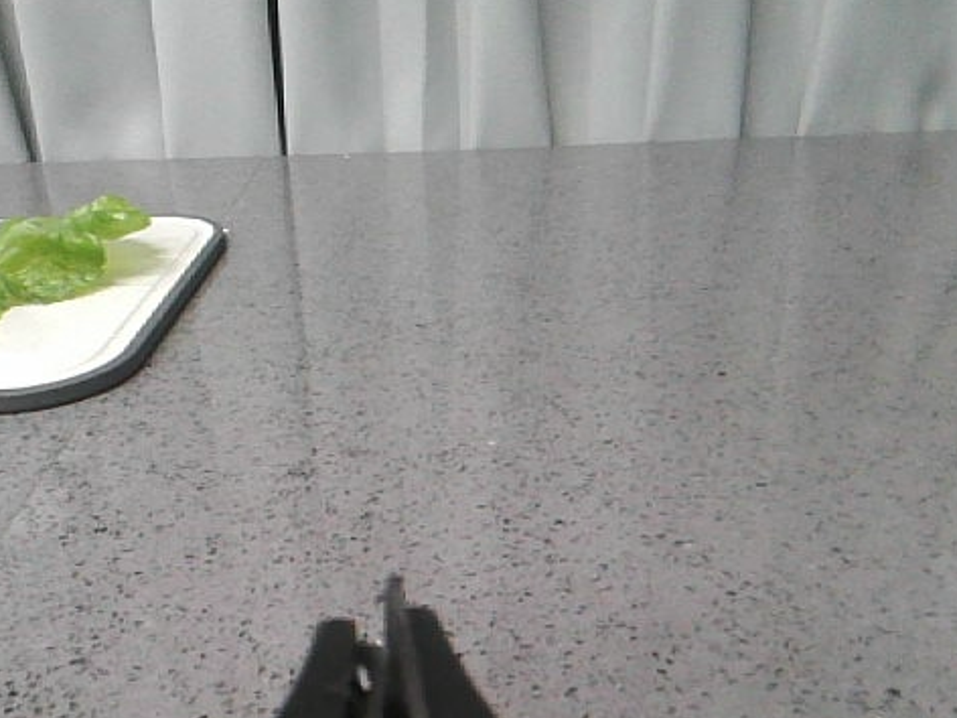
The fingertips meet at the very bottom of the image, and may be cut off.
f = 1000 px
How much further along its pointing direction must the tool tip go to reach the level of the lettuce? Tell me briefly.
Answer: Roughly 37.0 cm.
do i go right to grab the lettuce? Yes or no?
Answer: no
